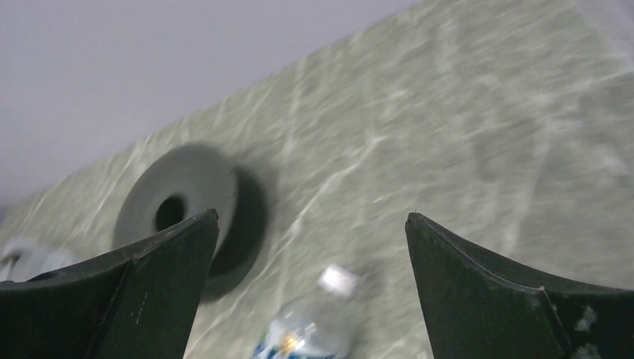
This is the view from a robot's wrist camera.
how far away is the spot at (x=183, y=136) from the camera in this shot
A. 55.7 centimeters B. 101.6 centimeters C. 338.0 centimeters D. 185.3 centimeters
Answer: A.
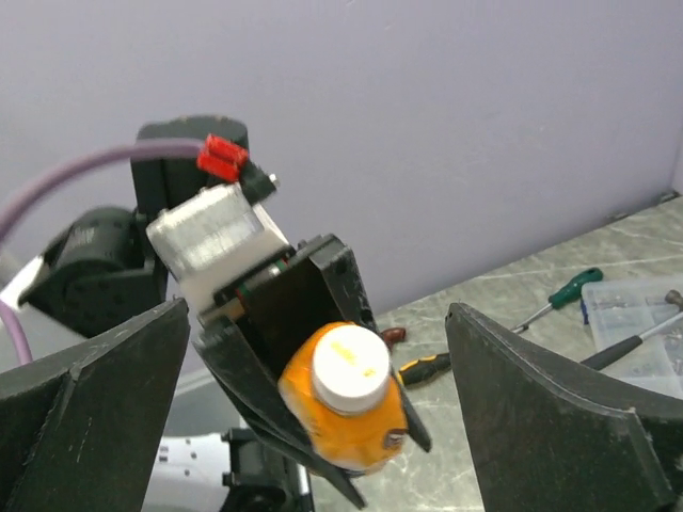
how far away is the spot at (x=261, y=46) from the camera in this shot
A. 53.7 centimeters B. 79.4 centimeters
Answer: A.
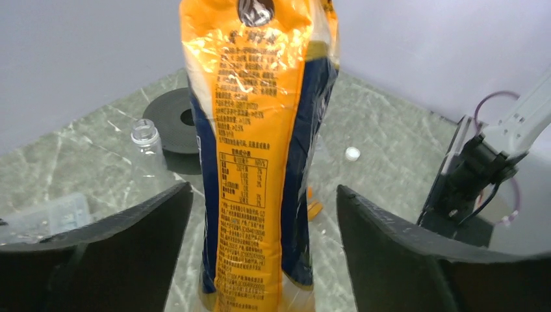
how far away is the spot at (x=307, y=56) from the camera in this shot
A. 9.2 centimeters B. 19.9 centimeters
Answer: A.
